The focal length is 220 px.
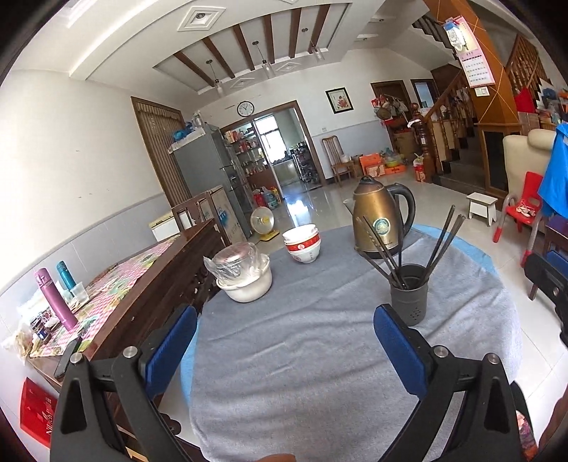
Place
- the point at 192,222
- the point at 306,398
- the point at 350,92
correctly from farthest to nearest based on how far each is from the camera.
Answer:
the point at 350,92 > the point at 192,222 > the point at 306,398

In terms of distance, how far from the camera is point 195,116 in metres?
2.567

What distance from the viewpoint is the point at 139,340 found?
0.418 metres

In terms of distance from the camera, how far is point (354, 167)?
13.893ft

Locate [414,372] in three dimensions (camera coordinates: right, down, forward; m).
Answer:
(0.051, 0.050, 0.063)

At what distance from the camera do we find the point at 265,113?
4.087 m

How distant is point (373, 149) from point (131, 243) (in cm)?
486.8

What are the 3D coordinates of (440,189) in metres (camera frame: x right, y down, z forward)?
(2.122, -0.734, 2.333)

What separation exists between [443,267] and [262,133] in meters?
4.826

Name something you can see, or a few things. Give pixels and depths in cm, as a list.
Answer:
- dark wooden sideboard (149,277): 57.1 cm
- dark grey holder (409,299): 33.4 cm
- grey-clothed round table (302,355): 40.8 cm
- plastic-wrapped lid (233,259): 60.6 cm
- brass kettle (378,220): 56.7 cm

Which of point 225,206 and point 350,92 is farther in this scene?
point 350,92

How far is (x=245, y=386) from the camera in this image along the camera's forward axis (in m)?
0.376

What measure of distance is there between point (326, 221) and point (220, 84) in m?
2.612

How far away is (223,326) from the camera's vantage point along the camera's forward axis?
22.99 inches

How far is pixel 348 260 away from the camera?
0.670 meters

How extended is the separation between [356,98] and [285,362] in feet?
17.080

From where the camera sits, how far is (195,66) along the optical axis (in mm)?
2201

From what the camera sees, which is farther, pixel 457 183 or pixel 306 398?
pixel 457 183
